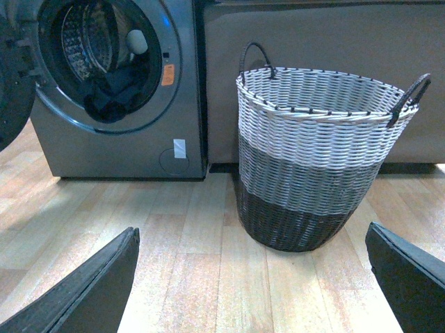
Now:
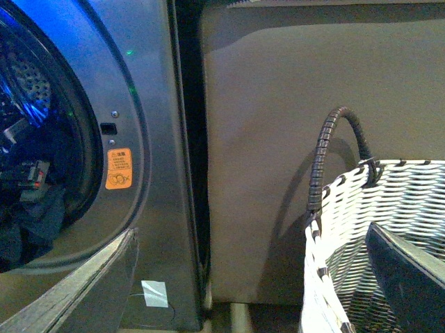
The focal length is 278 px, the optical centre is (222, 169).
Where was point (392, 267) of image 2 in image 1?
on the gripper
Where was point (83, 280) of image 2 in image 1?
on the gripper
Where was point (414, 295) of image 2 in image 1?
on the gripper
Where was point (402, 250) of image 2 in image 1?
on the gripper
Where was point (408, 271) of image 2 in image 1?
on the gripper
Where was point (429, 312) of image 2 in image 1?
on the gripper
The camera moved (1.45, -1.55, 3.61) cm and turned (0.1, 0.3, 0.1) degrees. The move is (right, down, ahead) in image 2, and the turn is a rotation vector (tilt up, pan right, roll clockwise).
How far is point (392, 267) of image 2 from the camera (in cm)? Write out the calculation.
In image 1: it moves with the camera, so can't triangulate
Estimated depth: about 8.5 cm
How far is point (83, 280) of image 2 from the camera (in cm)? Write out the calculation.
In image 1: it moves with the camera, so can't triangulate
Estimated depth: about 7.3 cm
